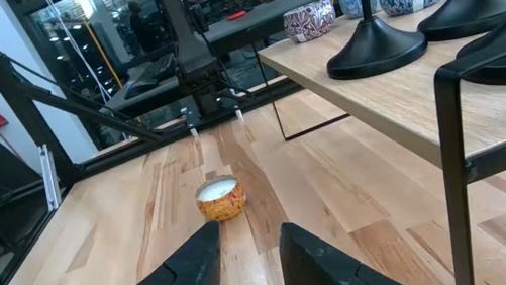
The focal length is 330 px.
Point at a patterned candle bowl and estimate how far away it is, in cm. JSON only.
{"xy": [219, 193], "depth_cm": 40.0}
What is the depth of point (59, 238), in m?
0.548
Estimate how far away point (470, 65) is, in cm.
10.6
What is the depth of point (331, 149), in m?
0.465
